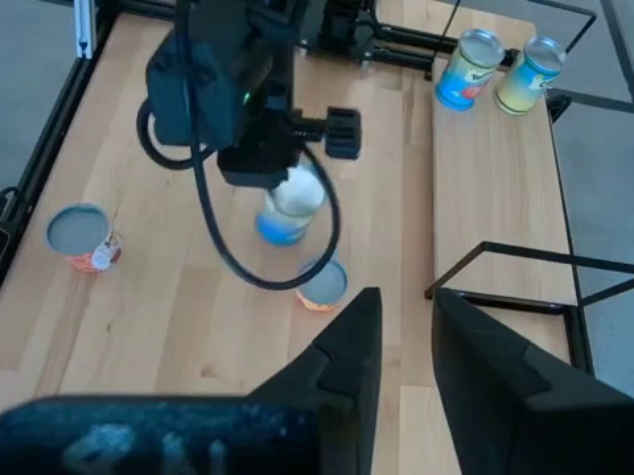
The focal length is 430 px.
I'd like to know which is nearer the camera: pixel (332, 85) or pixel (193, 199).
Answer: Pixel (193, 199).
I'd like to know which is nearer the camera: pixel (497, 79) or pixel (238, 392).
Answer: Pixel (238, 392).
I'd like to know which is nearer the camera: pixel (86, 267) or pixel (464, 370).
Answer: Pixel (464, 370).
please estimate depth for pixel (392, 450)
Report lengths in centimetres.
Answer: 48.6 centimeters.
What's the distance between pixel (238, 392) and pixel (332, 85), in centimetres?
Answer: 48.9 centimeters.
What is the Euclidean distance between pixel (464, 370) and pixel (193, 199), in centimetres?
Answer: 55.1 centimeters.
